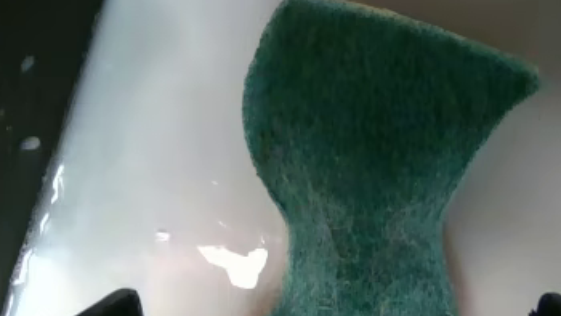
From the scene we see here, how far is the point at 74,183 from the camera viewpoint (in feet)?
0.576

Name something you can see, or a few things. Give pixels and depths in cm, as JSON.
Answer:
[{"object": "green scouring sponge", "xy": [375, 167], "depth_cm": 11.7}]

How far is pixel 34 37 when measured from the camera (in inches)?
5.82

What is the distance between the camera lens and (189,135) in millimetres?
164

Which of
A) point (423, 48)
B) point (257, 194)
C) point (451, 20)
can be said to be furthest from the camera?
point (257, 194)

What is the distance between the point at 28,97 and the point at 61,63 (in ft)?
0.046

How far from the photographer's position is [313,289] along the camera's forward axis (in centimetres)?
13.2

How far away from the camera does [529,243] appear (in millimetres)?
145

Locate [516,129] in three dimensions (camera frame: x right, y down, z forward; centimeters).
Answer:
(6.7, -0.8, 14.1)

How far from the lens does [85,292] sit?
0.594 ft

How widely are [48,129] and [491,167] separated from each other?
13.4 cm

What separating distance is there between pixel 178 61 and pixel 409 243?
0.087 m

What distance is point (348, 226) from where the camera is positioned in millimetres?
124

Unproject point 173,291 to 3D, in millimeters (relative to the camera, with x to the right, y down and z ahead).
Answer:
(-34, 43, 174)

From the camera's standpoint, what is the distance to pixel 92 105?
17.0cm

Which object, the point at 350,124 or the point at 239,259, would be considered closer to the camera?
the point at 350,124

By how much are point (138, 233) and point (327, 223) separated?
7.5 centimetres

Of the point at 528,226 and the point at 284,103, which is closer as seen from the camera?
the point at 284,103
